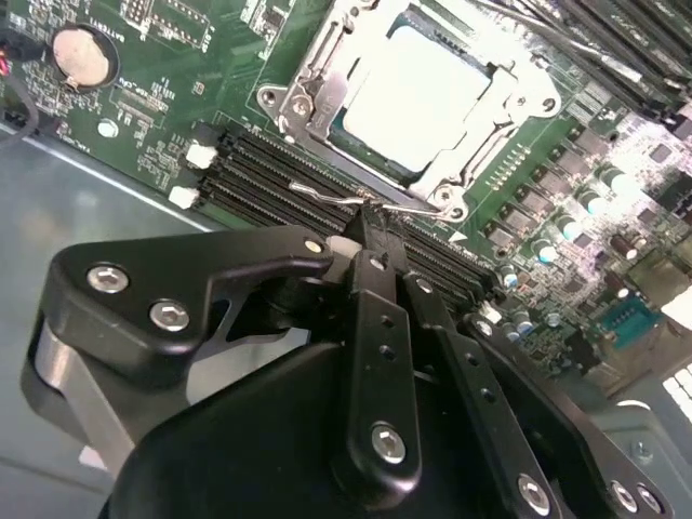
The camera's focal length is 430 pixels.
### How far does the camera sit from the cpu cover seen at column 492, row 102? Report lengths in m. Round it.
0.16 meters

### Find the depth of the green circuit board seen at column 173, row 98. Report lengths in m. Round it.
0.17 meters

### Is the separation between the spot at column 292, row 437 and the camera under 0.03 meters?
no

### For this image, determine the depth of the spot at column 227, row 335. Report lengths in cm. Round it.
10 centimeters

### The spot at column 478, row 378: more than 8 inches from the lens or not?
no

